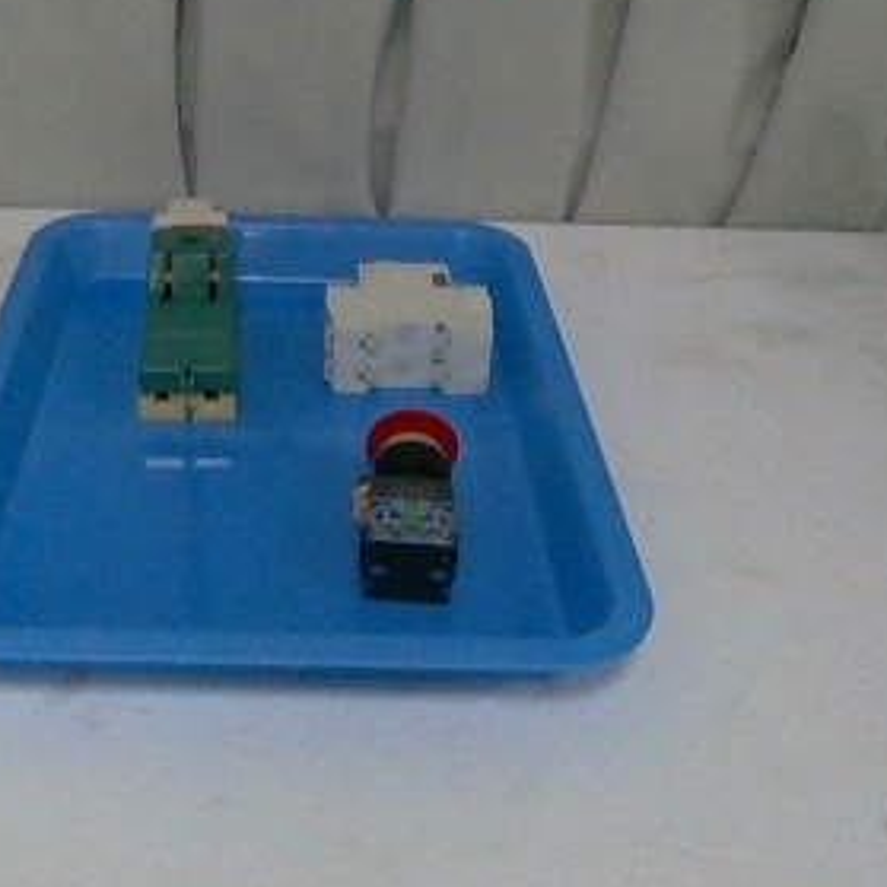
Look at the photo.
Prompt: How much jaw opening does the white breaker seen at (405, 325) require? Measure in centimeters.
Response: 8

